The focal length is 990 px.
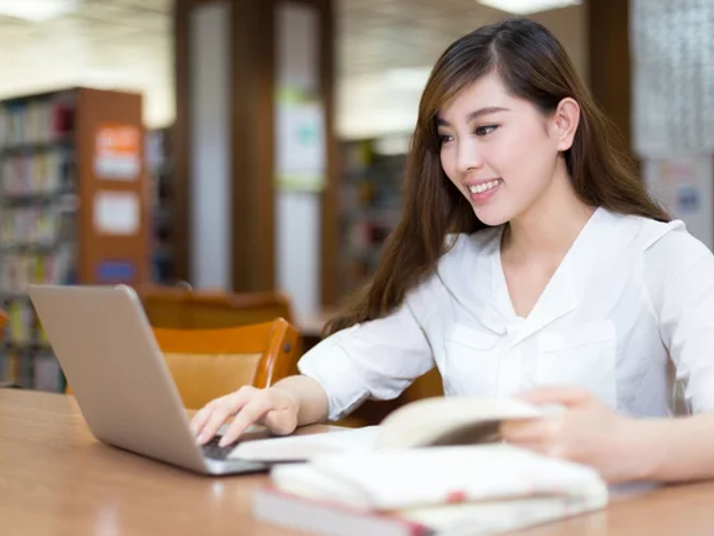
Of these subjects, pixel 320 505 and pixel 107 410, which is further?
pixel 107 410

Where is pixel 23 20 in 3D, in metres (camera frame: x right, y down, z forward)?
(-3.03, -2.25, 8.99)

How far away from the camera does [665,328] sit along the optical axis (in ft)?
4.90

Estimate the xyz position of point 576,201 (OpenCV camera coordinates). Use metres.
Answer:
(0.36, -0.11, 1.64)

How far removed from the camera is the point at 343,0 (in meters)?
8.43

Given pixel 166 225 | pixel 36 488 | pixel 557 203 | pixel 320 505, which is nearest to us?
pixel 320 505

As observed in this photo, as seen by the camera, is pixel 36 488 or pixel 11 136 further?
pixel 11 136

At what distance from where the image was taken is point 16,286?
672 centimetres

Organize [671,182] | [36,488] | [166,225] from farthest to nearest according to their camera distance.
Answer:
1. [166,225]
2. [671,182]
3. [36,488]

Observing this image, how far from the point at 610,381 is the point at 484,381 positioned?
20 centimetres

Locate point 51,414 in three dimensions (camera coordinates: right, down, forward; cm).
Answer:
(-51, 25, 166)

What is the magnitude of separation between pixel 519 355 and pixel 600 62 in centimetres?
335

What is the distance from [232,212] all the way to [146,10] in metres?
2.63

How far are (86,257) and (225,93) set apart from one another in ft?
5.72

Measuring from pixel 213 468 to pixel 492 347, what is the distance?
0.64 meters

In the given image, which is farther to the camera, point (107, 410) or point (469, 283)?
point (469, 283)

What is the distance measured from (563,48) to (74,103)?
5055 millimetres

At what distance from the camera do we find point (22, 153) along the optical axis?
21.6ft

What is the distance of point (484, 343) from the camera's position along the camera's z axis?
1.62 meters

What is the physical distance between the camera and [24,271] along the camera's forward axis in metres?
6.61

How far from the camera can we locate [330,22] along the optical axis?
24.0 ft

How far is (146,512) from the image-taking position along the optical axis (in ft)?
3.15

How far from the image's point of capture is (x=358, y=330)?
172 centimetres
